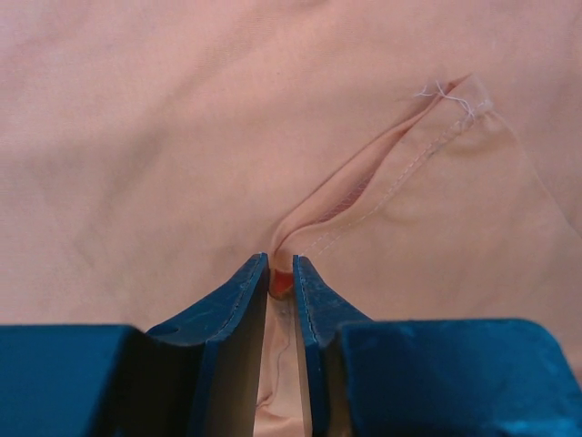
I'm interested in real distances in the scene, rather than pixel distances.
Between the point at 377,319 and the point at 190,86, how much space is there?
13.0 centimetres

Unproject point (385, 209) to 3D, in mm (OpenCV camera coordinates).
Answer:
(44, -7, 172)

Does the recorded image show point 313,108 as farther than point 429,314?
No

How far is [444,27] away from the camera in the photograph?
0.523 feet

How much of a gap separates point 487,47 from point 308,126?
90mm

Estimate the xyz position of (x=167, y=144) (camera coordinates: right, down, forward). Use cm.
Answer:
(-5.7, -3.6, 16.1)

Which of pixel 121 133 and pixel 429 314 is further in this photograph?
pixel 429 314

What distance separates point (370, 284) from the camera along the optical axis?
0.178m

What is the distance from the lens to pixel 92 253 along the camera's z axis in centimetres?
16.7

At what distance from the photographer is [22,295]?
168 mm

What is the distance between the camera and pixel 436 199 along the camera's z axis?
17.2 cm

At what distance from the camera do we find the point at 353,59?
159 mm

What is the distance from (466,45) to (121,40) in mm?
154

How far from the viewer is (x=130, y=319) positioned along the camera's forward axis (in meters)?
0.173

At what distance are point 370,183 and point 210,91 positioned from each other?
3.31 inches

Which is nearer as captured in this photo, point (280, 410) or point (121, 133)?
point (121, 133)

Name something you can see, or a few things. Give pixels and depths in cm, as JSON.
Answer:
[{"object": "stitched hem", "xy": [400, 173], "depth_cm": 16.8}]

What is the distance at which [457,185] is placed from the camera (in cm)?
17.2
